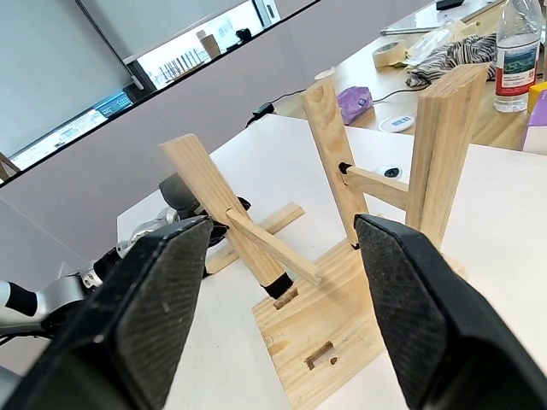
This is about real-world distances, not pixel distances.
Q1. What is the Euclidean distance between pixel (530, 264) and pixel (412, 77)?
A1. Around 669 mm

Q2. Which is closer to where the photo was taken from, pixel (530, 264) or pixel (454, 59)?
A2. Pixel (530, 264)

Q3. What depth does the camera see pixel (308, 205) at?
A3. Around 544 mm

